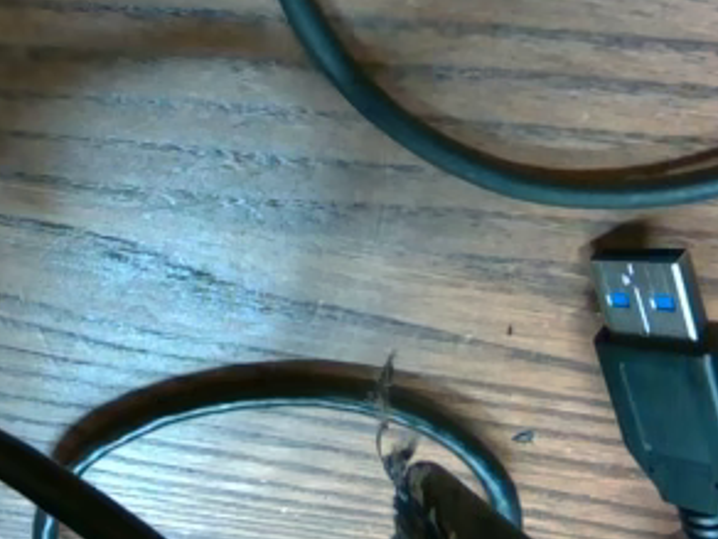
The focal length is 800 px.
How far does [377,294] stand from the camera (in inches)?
4.81

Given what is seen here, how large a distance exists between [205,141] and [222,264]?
0.020 meters

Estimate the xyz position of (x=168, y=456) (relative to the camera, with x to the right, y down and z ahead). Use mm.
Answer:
(-34, 33, 139)

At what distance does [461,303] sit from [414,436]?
0.030 m

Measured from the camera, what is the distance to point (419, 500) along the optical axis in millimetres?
90

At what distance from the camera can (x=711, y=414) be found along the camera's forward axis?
0.130m

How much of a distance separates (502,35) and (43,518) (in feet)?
0.369

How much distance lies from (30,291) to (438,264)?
6.0 centimetres

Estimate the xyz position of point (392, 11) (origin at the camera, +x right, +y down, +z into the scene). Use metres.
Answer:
(0.004, -0.031, 0.096)

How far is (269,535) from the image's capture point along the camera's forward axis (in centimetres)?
15.6

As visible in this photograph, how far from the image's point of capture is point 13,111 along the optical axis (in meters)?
0.096

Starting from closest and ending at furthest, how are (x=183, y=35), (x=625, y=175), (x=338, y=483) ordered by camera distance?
(x=183, y=35) < (x=625, y=175) < (x=338, y=483)

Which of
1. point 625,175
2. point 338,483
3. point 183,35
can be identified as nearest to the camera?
point 183,35

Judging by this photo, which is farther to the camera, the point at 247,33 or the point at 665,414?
the point at 665,414

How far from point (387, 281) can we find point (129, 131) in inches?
1.73

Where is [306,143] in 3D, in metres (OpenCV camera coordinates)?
(-0.007, -0.016, 0.105)

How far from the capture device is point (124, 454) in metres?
0.138

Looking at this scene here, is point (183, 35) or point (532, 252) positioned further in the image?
point (532, 252)

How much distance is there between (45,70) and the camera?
0.305 feet

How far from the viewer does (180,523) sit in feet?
0.495

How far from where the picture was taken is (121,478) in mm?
142

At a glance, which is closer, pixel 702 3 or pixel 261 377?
pixel 702 3
